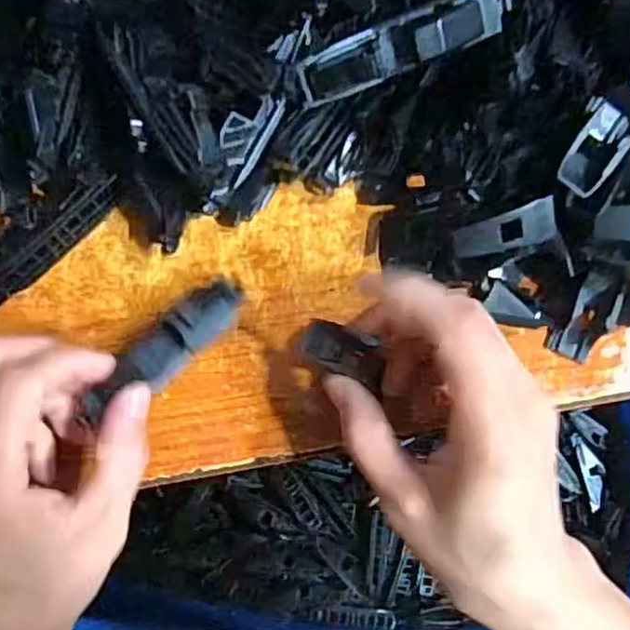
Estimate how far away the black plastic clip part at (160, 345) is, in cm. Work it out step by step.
Opposite edges: (81, 423), (236, 283)
Actual size ≈ 8.2 cm
Size in the image = √((236 - 81)² + (423 - 283)²) = 209 px
Focal length ≈ 680 px
Distance = focal length · actual size / size in the image = 680 · 8.2 / 209 = 26.7 cm
